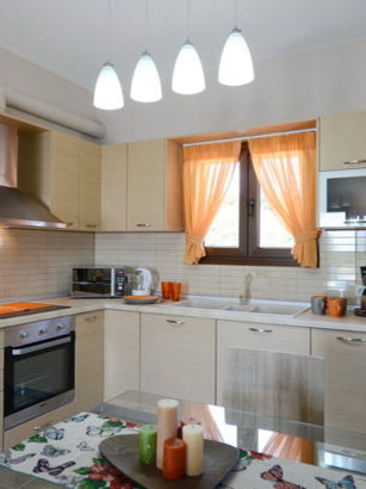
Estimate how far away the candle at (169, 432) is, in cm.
109.5
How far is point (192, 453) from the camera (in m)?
1.056
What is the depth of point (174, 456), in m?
1.038
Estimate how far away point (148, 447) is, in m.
1.118
